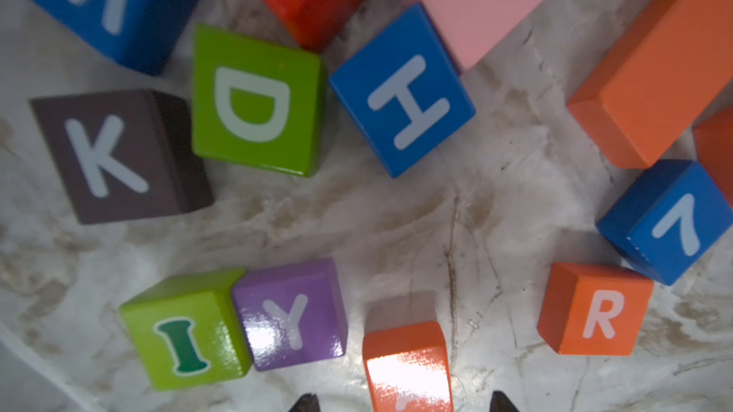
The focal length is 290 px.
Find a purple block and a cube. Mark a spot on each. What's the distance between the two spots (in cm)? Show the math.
Purple block: pixel (287, 300), depth: about 8.9 cm
Cube: pixel (399, 90), depth: about 7.5 cm
Difference across the image: about 6.4 cm
Depth difference = 8.9 - 7.5 = 1.4 cm
Distance = sqrt(difference across the image^2 + depth difference^2) = sqrt(6.4^2 + 1.4^2) = 6.6 cm
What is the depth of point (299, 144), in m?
0.08
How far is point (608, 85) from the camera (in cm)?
8.1
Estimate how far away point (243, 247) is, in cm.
9.8
